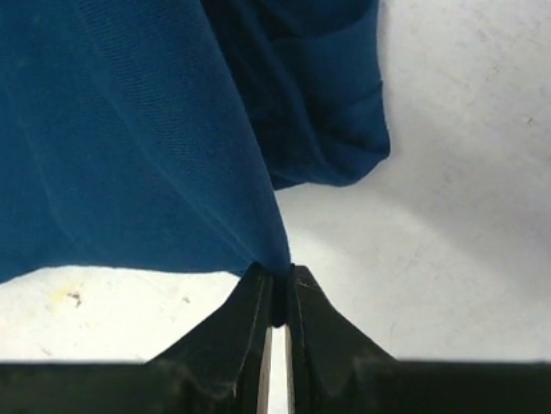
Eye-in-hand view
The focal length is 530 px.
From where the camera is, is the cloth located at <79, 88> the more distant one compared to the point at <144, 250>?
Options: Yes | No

No

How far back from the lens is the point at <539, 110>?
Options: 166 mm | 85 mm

166 mm

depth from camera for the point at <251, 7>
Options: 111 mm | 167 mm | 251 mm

167 mm

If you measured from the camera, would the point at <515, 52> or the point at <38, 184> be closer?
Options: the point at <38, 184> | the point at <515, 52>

the point at <515, 52>

